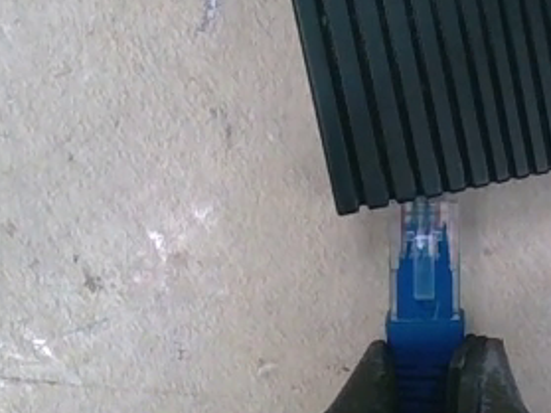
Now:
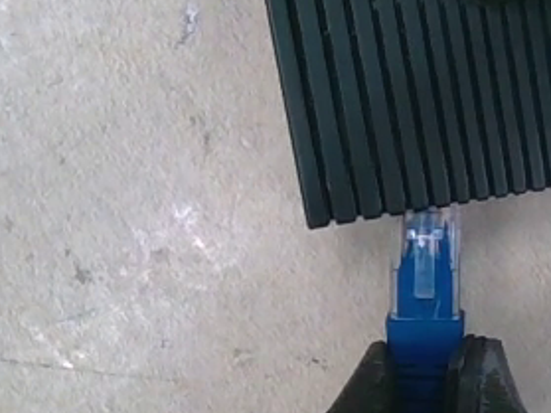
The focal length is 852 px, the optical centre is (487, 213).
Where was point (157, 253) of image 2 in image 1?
[174, 257]
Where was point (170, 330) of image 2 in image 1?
[189, 340]
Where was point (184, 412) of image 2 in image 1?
out of view
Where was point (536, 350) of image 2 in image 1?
out of view
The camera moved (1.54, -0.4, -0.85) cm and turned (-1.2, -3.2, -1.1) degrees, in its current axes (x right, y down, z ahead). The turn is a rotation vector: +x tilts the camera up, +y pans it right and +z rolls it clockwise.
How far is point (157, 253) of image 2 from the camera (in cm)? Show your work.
In image 1: (174, 257)
Lens distortion: small
Corrected for the turn = (174, 257) rotated by (1.2, 3.2, 1.1) degrees = (227, 233)
Parallax in x = 227 - 157 = 70 px
Pixels from centre = 227 - 487 = -260 px
Depth = (focal length · move right - pixels from centre · move ahead) / parallax = (852 · 1.54 - (-260) · (-0.85)) / 70 = (1312.08 - 221) / 70 = 1091.08 / 70 = 15.6 cm
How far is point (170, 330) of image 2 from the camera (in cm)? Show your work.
In image 1: (189, 340)
Lens distortion: small
Corrected for the turn = (189, 340) rotated by (1.2, 3.2, 1.1) degrees = (240, 315)
Parallax in x = 240 - 170 = 70 px
Pixels from centre = 240 - 487 = -247 px
Depth = (focal length · move right - pixels from centre · move ahead) / parallax = (852 · 1.54 - (-247) · (-0.85)) / 70 = (1312.08 - 209.95) / 70 = 1102.13 / 70 = 15.7 cm
